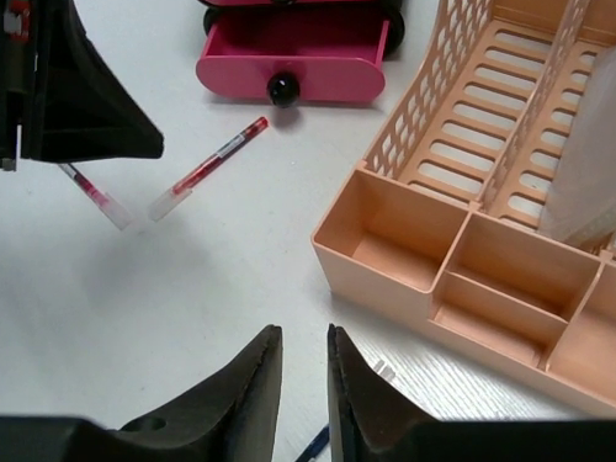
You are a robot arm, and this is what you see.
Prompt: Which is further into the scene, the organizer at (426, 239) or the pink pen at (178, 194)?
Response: the pink pen

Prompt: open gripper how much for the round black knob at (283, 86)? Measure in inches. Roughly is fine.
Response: around 1 inch

